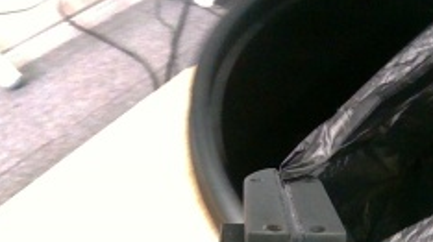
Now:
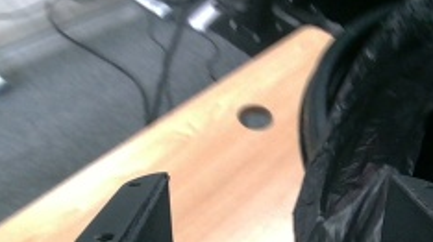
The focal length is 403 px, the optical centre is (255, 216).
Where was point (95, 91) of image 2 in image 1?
[106, 78]
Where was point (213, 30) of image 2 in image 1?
[218, 3]
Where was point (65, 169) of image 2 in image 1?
hidden
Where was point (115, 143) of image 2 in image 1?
hidden
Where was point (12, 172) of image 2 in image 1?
[32, 164]
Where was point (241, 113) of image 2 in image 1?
hidden
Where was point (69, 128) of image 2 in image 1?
[83, 117]
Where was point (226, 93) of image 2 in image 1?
hidden
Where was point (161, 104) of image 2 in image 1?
hidden
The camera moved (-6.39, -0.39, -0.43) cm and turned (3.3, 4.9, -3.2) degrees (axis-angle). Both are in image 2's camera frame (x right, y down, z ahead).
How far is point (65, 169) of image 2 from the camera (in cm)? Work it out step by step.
Same point in image 1: hidden, so can't triangulate
Depth by eye: about 125.6 cm
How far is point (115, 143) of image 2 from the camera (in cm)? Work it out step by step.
Same point in image 1: hidden, so can't triangulate
Depth by eye: about 133.9 cm
